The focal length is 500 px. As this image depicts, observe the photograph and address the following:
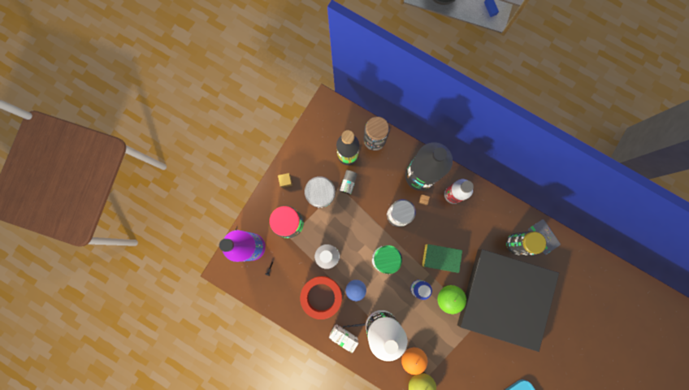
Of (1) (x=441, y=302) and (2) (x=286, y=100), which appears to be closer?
(1) (x=441, y=302)

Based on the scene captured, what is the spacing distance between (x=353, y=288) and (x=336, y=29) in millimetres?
674

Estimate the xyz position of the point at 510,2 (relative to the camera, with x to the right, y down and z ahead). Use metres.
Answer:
(0.723, -0.836, 2.162)

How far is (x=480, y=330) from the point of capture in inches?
52.19

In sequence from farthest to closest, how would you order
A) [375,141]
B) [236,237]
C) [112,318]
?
[112,318] → [375,141] → [236,237]

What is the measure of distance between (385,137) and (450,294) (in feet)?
1.48

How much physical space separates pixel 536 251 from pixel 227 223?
149.5 centimetres

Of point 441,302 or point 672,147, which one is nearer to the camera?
point 441,302

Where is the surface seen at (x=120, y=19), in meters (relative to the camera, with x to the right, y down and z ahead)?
(-1.108, -0.870, 2.458)

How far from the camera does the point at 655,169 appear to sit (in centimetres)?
208.9

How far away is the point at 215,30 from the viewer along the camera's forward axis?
8.024ft

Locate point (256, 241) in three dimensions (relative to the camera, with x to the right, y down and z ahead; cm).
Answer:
(-22.7, 12.0, 127.7)

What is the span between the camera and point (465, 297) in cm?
136.5

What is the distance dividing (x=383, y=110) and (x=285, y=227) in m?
0.57

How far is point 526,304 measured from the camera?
4.372ft

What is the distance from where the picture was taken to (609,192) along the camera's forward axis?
1229 mm

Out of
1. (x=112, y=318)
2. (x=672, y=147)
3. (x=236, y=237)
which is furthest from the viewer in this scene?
(x=112, y=318)

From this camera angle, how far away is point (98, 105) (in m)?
2.41

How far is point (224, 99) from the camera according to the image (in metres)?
2.40

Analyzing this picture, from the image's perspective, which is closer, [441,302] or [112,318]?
[441,302]

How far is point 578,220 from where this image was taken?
1.56m

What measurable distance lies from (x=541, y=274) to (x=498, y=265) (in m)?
0.12

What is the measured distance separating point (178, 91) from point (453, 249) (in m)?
1.66
